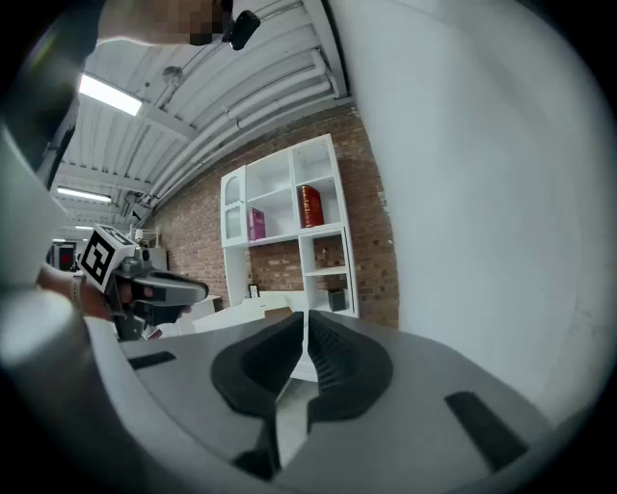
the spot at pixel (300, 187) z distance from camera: 91.1 cm
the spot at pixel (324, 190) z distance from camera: 101.6 cm
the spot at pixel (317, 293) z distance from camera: 100.5 cm
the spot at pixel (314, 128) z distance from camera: 117.5 cm
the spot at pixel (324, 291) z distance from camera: 110.4 cm
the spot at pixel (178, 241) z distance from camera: 187.1 cm
